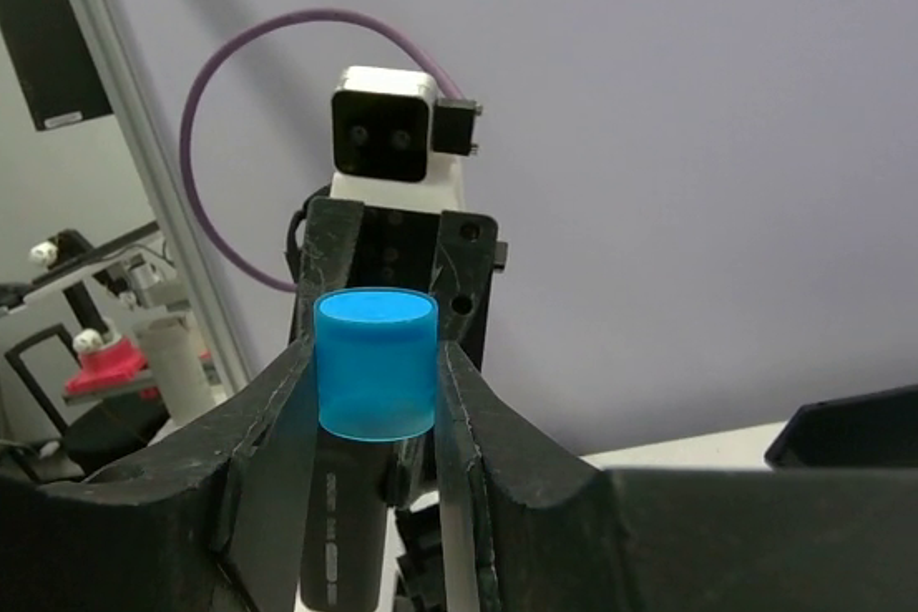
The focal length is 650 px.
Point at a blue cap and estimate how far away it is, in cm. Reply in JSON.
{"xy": [377, 335], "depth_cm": 12.4}
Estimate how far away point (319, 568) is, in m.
0.180
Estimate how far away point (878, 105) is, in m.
0.656
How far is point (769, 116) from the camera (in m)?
0.669
